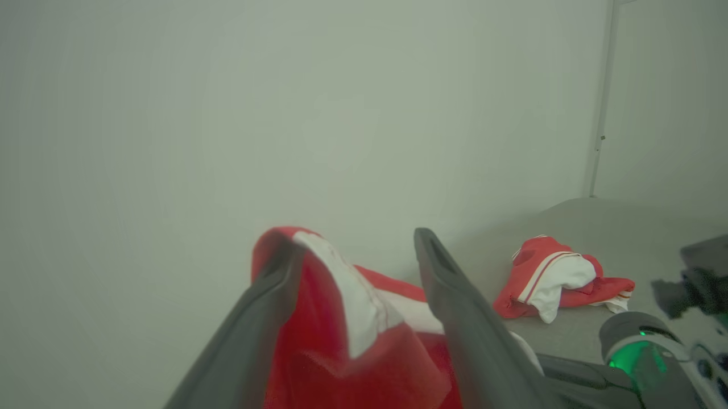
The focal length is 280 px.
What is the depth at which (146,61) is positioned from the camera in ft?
1.265

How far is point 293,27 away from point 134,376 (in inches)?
27.48

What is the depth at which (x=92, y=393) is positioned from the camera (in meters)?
0.441

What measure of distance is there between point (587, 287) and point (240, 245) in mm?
629

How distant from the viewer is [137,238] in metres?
0.435

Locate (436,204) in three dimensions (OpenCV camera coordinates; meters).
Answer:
(0.214, -0.035, 0.845)

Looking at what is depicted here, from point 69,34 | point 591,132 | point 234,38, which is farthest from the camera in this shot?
point 591,132

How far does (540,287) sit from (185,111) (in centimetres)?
63.9

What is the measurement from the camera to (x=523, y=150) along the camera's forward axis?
3.427 ft

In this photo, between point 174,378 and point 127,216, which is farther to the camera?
point 174,378

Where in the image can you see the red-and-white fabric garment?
[318,363]

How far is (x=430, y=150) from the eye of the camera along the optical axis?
2.523 ft

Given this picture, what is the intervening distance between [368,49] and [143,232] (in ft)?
1.798

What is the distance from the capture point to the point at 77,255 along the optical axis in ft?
1.287

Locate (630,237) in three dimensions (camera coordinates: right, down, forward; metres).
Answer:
(0.697, 0.055, 0.705)

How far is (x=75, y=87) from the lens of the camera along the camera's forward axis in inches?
13.68

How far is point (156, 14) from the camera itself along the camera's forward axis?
37.8 centimetres

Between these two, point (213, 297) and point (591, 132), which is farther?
point (591, 132)
